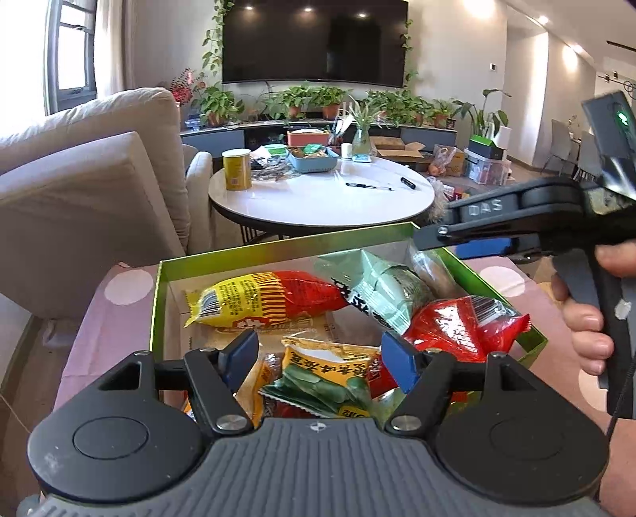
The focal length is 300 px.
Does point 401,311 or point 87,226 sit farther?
point 87,226

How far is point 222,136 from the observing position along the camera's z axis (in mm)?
1964

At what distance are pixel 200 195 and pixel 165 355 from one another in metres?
0.616

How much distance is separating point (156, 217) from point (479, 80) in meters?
3.381

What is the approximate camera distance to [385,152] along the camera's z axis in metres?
2.061

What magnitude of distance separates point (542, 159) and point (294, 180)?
4133mm

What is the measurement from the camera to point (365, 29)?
1881 mm

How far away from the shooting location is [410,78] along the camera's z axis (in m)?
2.250

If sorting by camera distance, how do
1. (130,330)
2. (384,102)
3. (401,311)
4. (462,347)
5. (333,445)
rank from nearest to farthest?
(333,445), (462,347), (401,311), (130,330), (384,102)

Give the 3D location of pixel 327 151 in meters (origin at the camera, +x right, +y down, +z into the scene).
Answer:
(0.036, -0.429, 1.047)

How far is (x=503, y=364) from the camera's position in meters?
0.081

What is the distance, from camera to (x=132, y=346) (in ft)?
0.808

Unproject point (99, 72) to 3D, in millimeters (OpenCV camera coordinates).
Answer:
(-1452, -1291, 1250)

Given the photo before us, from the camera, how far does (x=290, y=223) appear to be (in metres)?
0.677

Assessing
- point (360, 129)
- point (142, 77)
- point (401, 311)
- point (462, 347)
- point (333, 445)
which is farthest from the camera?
point (142, 77)

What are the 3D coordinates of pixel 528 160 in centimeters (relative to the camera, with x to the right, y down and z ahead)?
(290.0, -147.7, 318.0)

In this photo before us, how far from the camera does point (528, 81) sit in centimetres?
257.5

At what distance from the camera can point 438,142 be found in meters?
2.411

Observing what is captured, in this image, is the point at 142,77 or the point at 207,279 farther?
the point at 142,77

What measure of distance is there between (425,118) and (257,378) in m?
2.781

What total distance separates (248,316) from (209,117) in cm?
214.3

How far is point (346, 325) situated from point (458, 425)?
7.17 inches

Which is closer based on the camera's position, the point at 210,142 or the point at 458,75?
the point at 210,142
